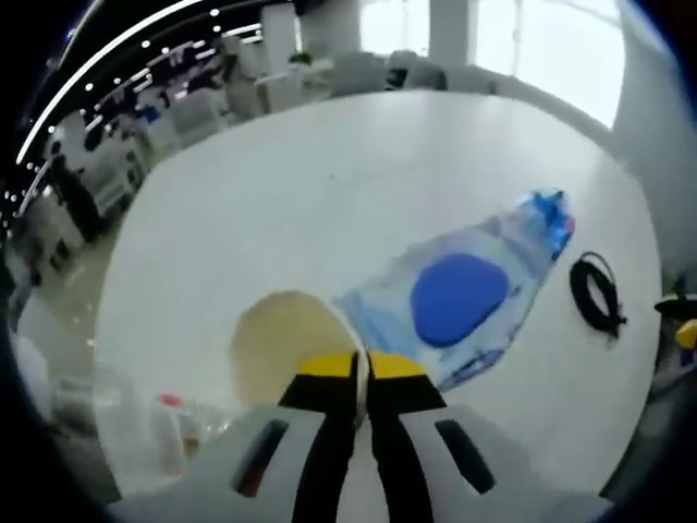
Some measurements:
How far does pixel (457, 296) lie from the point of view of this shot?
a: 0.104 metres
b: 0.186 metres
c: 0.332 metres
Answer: b
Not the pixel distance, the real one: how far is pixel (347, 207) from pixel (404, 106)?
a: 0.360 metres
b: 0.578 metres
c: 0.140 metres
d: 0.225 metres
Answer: b
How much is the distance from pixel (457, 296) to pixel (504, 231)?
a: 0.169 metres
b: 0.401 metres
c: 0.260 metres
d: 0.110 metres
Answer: d
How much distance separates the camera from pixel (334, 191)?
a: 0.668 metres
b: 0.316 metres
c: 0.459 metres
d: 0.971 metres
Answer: b
